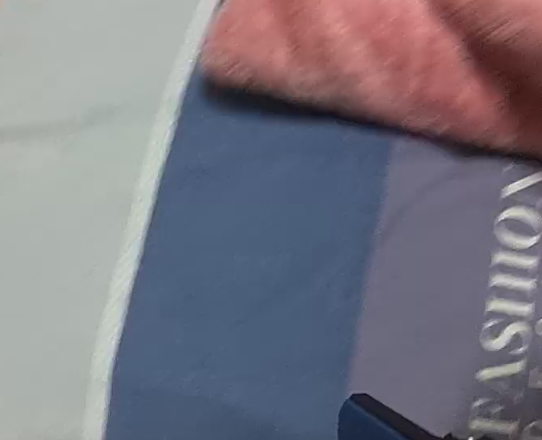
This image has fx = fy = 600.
Prompt: From the camera, how far is the pink fuzzy sweater seen at 468,10? Give it in m.
Response: 0.340

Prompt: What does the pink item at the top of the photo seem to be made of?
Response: It seems to be made of a soft, fuzzy fabric.

Prompt: What is the distance between the camera and the spot seen at 27,115? Give it in m.
Response: 0.407

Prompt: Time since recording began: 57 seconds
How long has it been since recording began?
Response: It has been 57 seconds since recording began.

Prompt: Is distance camera to the point at 379,102 smaller than 0.91 metres? Yes or no?
Response: yes

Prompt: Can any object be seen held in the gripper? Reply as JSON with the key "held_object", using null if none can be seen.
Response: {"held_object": null}

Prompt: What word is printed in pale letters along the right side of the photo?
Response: The pale letters appear to spell "FASHION".

Prompt: The point at 449,251 and the point at 531,14: which one is nearer to the camera?
Response: point at 531,14

